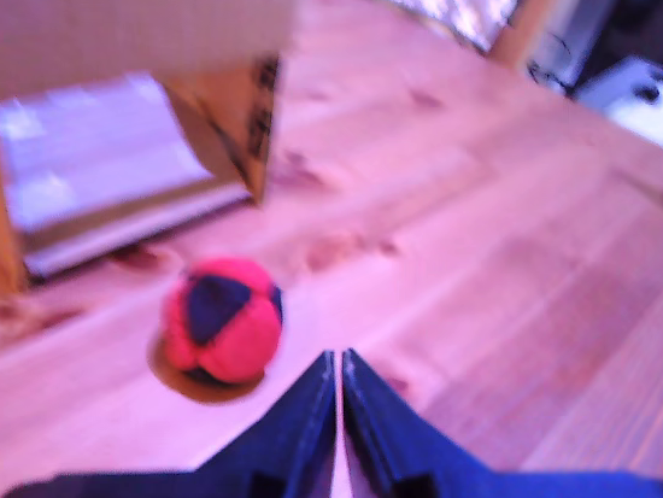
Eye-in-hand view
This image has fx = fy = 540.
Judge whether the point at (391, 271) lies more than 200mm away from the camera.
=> yes
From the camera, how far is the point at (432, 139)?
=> ~474mm
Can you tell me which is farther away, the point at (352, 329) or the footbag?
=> the point at (352, 329)
